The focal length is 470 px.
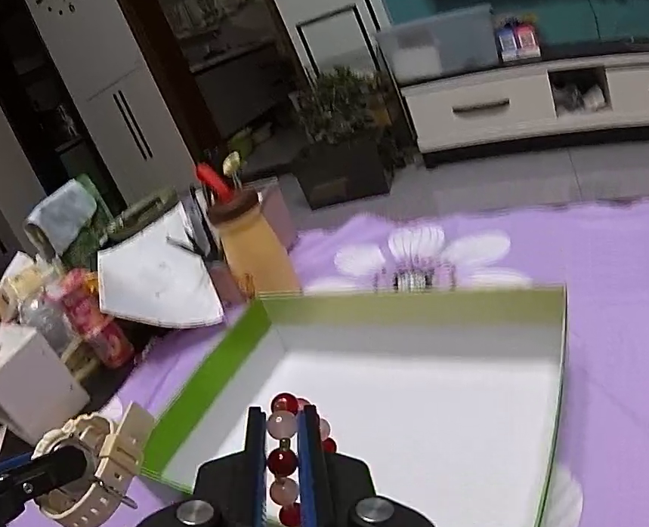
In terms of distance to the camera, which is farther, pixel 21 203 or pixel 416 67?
pixel 21 203

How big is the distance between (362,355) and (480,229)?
0.237 m

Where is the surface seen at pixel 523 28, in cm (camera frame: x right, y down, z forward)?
(79.9, -93.8, 155.3)

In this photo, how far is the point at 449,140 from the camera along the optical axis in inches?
71.85

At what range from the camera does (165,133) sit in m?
2.707

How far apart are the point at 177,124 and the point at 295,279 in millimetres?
2415

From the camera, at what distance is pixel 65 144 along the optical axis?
3714 millimetres

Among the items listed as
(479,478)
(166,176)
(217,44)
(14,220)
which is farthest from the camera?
(217,44)

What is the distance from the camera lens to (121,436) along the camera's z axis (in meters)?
0.195

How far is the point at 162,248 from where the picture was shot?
0.608 metres

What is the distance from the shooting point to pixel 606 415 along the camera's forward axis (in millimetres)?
270

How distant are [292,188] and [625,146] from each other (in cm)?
162.1

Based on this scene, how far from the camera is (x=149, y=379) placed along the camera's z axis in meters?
0.502

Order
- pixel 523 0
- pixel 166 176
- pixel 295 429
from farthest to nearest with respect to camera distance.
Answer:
pixel 166 176
pixel 523 0
pixel 295 429

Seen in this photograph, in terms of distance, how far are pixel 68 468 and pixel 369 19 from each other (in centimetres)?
215.3

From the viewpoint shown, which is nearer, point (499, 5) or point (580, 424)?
point (580, 424)

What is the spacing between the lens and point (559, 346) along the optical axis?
319mm

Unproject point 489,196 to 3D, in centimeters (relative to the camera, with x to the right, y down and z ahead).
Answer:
(58.8, -24.3, 157.2)

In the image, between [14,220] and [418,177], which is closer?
[418,177]

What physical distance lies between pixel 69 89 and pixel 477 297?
129.14 inches

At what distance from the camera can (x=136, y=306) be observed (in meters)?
0.512

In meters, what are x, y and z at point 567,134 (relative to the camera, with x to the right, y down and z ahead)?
(0.981, -0.529, 1.641)

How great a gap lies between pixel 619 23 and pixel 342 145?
4.554ft
